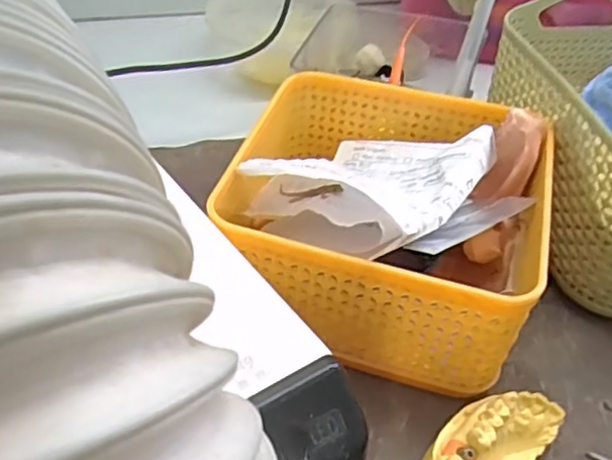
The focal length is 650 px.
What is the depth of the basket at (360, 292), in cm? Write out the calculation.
Edges: (207, 208), (552, 208)
Real size: about 15.8 cm
Size in the image = 552 - 207 = 345 px
Depth = focal length * real size / size in the image = 650 * 15.8 / 345 = 29.8 cm
